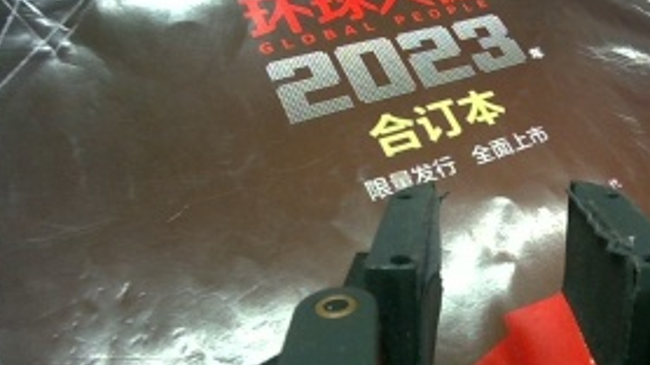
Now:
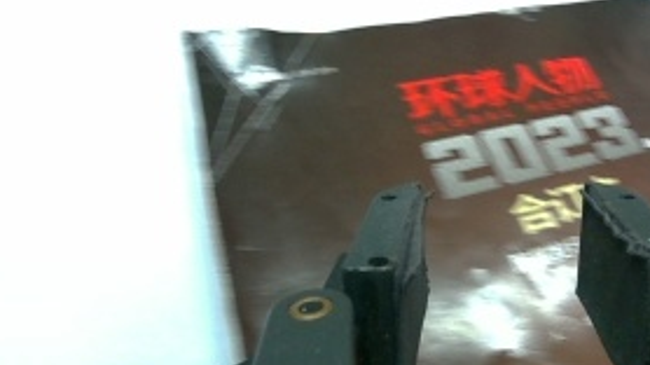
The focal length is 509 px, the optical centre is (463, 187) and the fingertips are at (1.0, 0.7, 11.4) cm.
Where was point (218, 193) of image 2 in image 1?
out of view
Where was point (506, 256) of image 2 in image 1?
[363, 182]
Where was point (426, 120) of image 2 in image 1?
[271, 37]
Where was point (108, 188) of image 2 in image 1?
out of view
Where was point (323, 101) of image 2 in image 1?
[139, 20]
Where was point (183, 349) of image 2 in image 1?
out of view
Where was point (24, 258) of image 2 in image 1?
out of view
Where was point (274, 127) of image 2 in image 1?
[68, 50]
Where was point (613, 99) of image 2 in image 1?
[495, 8]
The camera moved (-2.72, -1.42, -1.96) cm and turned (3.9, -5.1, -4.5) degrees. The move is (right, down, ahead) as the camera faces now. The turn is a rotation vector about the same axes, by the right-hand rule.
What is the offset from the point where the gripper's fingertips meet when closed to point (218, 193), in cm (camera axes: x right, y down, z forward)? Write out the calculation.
Match in image 1: out of view, so can't triangulate
Depth by eye ≈ 14.2 cm
Right of the camera = (x - centre x) * depth / focal length = (218 - 463) * 14.2 / 509 = -6.8 cm
Down from the camera = (y - centre y) * depth / focal length = (193 - 187) * 14.2 / 509 = 0.2 cm
From the fingertips = (right, down, depth) - fingertips = (-6.8, 0.2, 14.2) - (1.0, 0.7, 11.4) = (-7.8, -0.5, 2.8) cm
Between the fingers? no
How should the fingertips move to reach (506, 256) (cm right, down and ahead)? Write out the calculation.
Match in image 1: (363, 182)
Lens distortion: small
With the camera's turn undone = (363, 182) rotated by (-3.9, 5.1, 4.5) degrees = (409, 211)
Shift in x = 409 - 506 = -97 px
Pixels from centre = 409 - 463 = -54 px
Depth = (focal length * move right - pixels from centre * move ahead) / shift = (509 * (-2.72) - (-54) * (-1.96)) / (-97) = (-1384.48 - 105.84) / (-97) = -1490.32 / (-97) = 15.4 cm
Right of the camera = (x - centre x) * depth / focal length = (506 - 463) * 15.4 / 509 = 1.3 cm
Down from the camera = (y - centre y) * depth / focal length = (256 - 187) * 15.4 / 509 = 2.1 cm
From the fingertips = (right, down, depth) - fingertips = (1.3, 2.1, 15.4) - (1.0, 0.7, 11.4) = (0.3, 1.4, 4.0) cm
Between the fingers? no
